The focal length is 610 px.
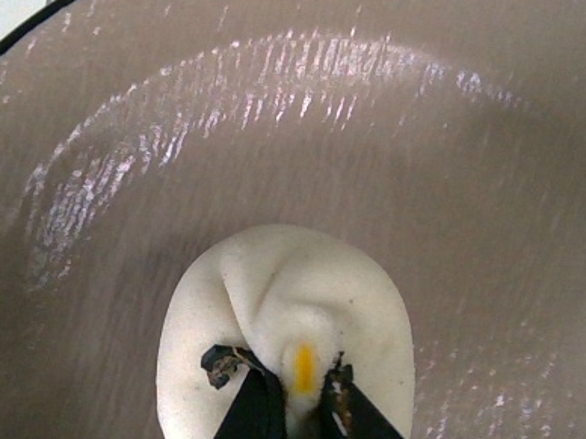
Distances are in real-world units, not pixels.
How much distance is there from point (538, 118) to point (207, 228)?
0.088 m

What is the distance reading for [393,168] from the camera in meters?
0.166

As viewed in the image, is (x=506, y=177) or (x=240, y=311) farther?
(x=506, y=177)

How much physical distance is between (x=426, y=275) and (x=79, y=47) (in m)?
0.108

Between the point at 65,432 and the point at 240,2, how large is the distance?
121 millimetres

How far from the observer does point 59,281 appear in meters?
0.156

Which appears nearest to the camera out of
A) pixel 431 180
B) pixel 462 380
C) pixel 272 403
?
pixel 272 403

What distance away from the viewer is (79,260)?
15.9 centimetres

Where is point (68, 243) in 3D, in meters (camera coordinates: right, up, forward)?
(-0.061, -0.007, 0.159)

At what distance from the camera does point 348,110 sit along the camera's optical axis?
0.556ft

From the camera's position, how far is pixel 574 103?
152 mm

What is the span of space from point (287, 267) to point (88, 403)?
0.269ft

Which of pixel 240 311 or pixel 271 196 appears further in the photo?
pixel 271 196

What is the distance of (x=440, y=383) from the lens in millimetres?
144

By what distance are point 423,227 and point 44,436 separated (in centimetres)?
10.9

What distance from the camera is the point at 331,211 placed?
164mm

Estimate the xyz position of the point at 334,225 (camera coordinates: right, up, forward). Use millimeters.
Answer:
(11, -2, 163)

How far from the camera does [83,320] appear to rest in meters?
0.155

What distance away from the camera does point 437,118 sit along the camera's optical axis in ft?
0.543

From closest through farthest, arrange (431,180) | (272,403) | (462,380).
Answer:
1. (272,403)
2. (462,380)
3. (431,180)

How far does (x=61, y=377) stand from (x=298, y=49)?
0.108 meters

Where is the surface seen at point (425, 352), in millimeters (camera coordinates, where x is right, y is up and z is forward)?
(31, -32, 147)
